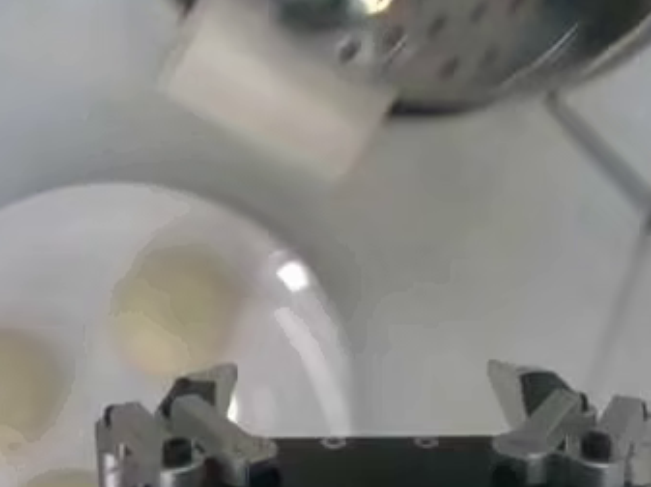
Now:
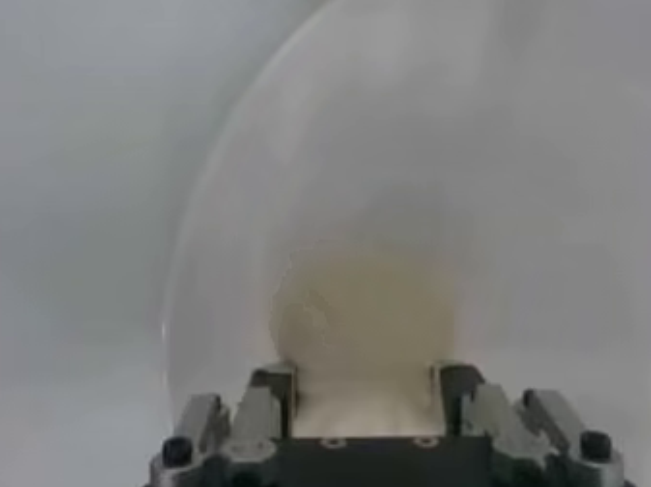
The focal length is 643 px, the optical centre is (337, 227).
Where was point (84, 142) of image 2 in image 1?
out of view
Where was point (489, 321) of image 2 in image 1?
[77, 390]
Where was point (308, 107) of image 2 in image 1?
[1, 244]
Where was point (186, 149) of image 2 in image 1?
out of view
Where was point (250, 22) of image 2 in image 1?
out of view
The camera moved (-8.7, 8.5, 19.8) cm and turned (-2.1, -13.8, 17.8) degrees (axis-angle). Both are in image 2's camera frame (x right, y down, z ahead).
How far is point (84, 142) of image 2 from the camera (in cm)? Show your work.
Match in image 1: out of view, so can't triangulate
Depth by eye: about 23.6 cm
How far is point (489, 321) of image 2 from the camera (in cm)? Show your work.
Match in image 1: (77, 390)
Lens distortion: small
With the camera's turn undone = (77, 390) rotated by (2.1, 13.8, -17.8) degrees = (297, 401)
Disparity in x = 297 - 489 = -192 px
Pixels from centre = 297 - 337 = -40 px
Depth = (focal length * move right - pixels from centre * move ahead) / disparity = (643 * (-8.7) - (-40) * 19.8) / (-192) = (-5594.1 - (-792)) / (-192) = -4802.1 / (-192) = 25.0 cm
